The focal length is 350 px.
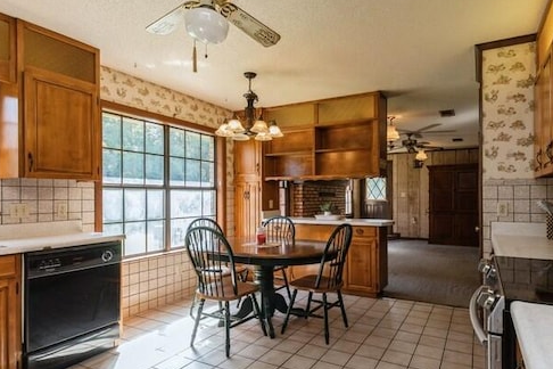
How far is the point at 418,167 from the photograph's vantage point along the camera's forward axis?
803cm

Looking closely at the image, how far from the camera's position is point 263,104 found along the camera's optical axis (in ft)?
15.9

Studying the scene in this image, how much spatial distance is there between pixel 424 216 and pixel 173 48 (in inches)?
299

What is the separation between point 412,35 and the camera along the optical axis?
263 centimetres

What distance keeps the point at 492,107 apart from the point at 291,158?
8.90 ft

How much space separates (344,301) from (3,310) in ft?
9.45

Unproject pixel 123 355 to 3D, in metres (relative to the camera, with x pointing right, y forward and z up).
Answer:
(-1.13, 2.67, -1.28)

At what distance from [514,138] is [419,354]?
1839 mm

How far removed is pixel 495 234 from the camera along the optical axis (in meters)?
2.62

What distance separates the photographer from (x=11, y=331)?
2260 millimetres

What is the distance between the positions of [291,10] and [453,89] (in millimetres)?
2527

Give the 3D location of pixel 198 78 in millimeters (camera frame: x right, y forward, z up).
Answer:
(-796, 3763, 1105)

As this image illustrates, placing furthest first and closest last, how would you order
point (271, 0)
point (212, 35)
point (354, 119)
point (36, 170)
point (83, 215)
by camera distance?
point (354, 119)
point (83, 215)
point (36, 170)
point (271, 0)
point (212, 35)

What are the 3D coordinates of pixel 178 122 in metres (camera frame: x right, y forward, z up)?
(-1.14, 4.24, 0.72)

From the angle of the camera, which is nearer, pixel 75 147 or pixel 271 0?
pixel 271 0

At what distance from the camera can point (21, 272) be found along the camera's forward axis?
2302 mm

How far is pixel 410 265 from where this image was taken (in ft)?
18.3

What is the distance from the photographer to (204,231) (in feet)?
9.79

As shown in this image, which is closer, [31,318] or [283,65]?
[31,318]

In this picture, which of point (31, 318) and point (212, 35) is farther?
point (31, 318)

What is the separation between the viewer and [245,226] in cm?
494

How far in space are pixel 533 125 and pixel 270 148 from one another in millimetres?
3181

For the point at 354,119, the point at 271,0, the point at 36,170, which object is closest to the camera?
the point at 271,0
